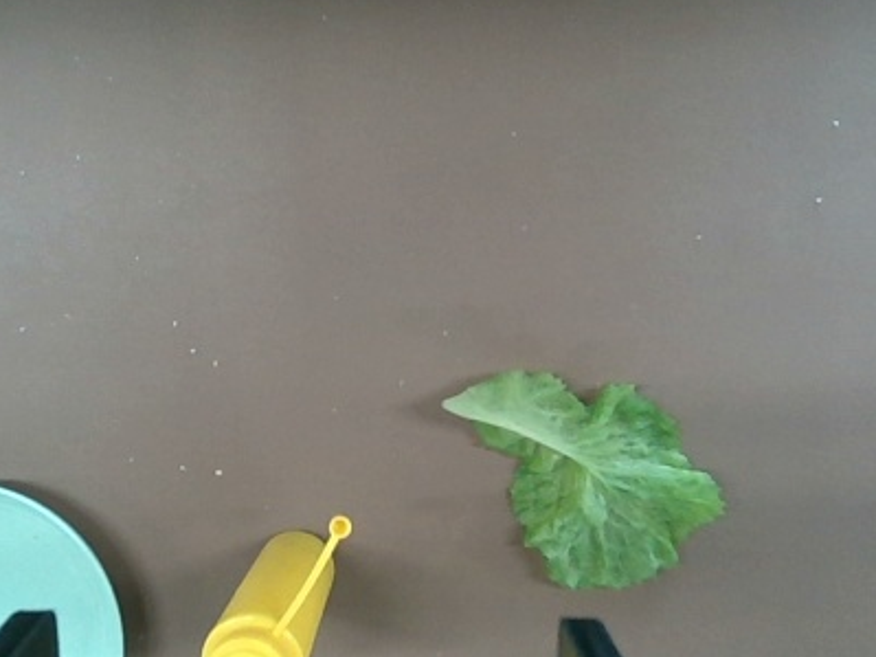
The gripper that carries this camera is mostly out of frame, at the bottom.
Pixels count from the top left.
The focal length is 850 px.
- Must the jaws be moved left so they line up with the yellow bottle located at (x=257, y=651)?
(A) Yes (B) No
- A
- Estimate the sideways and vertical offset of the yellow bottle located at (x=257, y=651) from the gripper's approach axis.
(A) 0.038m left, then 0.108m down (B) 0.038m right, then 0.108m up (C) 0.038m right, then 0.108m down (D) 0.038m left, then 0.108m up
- A
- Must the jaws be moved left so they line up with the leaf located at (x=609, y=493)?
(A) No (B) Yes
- A
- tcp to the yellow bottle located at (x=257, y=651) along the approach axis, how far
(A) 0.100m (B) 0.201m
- B
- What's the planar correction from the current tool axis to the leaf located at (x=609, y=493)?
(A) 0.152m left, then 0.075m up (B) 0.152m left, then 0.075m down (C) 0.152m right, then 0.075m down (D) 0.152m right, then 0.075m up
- C
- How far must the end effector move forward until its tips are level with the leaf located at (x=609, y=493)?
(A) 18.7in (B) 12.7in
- B
